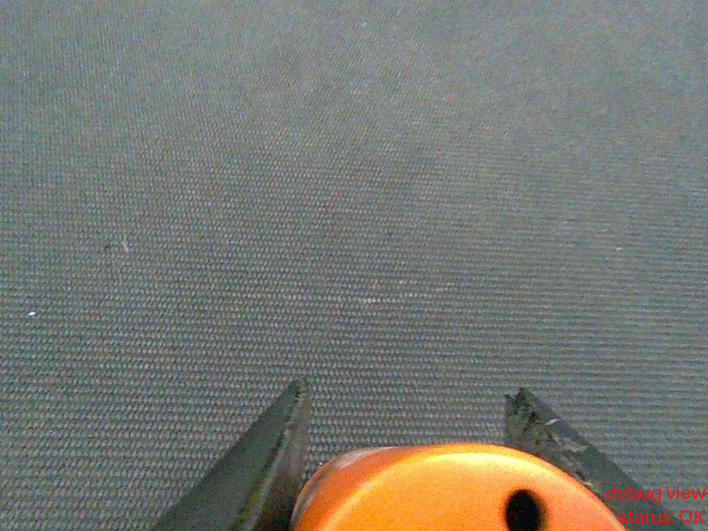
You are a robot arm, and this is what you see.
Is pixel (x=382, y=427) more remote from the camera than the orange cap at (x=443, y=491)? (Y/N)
Y
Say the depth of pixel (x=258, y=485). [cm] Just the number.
6.8
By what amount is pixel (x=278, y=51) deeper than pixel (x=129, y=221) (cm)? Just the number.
3.7
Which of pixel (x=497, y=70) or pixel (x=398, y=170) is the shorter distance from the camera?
pixel (x=398, y=170)
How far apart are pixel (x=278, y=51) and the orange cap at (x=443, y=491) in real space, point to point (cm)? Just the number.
19.2
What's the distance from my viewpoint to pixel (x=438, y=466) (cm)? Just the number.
5.9
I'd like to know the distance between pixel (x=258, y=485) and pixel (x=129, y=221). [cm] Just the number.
12.3
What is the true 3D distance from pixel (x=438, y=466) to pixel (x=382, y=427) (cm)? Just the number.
7.5
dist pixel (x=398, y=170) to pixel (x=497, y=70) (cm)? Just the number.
7.6
